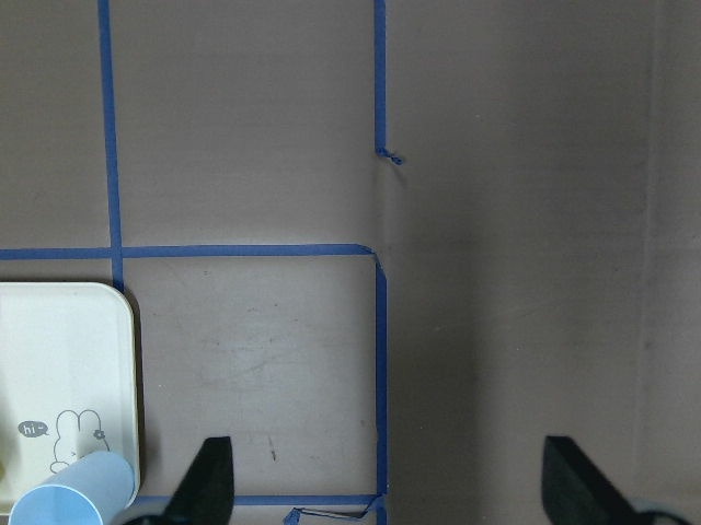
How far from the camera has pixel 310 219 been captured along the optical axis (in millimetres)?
456

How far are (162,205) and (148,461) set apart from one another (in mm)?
243

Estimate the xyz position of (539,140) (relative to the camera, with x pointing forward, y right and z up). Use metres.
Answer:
(0.447, 0.164, 0.109)

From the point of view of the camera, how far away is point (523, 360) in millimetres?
467

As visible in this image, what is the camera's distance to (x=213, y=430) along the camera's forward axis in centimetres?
47.7

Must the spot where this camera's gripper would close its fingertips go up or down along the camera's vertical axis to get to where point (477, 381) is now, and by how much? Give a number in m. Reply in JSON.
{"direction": "down", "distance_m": 0.050}

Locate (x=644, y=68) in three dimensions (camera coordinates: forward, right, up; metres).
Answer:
(0.440, 0.253, 0.171)

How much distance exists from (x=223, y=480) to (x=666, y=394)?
1.541 feet

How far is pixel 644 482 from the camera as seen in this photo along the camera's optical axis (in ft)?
1.569

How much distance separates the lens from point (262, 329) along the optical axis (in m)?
0.467

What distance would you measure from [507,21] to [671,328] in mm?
313

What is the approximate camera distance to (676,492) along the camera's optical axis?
0.479 metres

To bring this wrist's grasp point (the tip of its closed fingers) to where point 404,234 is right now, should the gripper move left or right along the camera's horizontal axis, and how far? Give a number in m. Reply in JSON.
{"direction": "right", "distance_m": 0.034}

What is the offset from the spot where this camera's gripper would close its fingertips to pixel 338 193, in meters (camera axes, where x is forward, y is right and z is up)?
(0.293, -0.025, 0.121)

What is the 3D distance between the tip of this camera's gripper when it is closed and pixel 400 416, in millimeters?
326

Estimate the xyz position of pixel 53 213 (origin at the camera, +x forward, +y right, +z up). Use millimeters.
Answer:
(457, -270, 46)

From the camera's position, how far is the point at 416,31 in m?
0.438

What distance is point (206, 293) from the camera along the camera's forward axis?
0.464 metres

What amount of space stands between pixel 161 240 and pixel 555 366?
0.378 meters

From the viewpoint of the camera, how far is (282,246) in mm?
459

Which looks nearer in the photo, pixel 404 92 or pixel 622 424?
pixel 404 92

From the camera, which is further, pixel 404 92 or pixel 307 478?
pixel 307 478

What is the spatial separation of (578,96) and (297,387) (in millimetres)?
362

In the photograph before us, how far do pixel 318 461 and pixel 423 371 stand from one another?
131 millimetres
